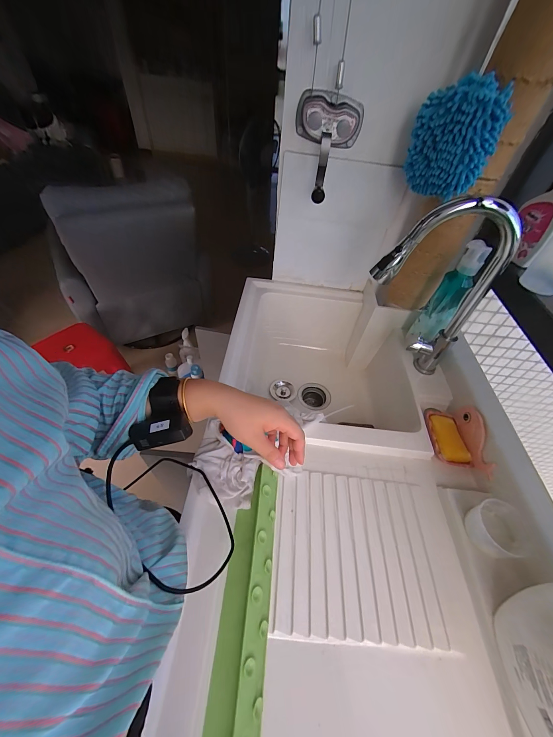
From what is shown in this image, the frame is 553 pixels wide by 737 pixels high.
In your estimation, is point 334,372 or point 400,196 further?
point 334,372

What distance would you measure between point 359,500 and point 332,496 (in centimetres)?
5.4

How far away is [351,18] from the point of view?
1.672ft

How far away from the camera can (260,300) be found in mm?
938

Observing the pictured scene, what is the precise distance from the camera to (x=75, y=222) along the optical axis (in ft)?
3.603

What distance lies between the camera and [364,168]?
68.8 cm

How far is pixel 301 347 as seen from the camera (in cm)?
103.0

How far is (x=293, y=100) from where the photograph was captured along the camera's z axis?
0.619 meters

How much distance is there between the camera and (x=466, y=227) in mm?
626

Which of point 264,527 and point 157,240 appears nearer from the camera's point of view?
point 264,527

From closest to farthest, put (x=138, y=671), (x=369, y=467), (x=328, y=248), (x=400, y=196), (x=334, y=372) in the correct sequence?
1. (x=138, y=671)
2. (x=369, y=467)
3. (x=400, y=196)
4. (x=328, y=248)
5. (x=334, y=372)

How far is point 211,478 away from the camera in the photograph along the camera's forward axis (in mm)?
501

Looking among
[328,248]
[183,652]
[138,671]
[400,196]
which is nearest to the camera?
[138,671]

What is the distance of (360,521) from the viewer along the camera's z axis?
0.511 meters

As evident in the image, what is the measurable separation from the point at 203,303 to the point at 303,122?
121.0 cm

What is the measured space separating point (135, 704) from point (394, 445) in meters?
0.531

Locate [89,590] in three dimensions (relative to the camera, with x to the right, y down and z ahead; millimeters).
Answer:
(-122, 144, 181)

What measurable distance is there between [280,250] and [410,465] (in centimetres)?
69.4

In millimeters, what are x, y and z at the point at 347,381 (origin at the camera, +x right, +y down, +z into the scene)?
(258, 46, 1009)

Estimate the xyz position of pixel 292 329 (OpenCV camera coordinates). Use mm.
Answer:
(57, -141, 1006)

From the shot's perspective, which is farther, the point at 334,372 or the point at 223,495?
the point at 334,372

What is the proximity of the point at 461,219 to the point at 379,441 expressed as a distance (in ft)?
1.717

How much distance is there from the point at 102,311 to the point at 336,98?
141.3 centimetres
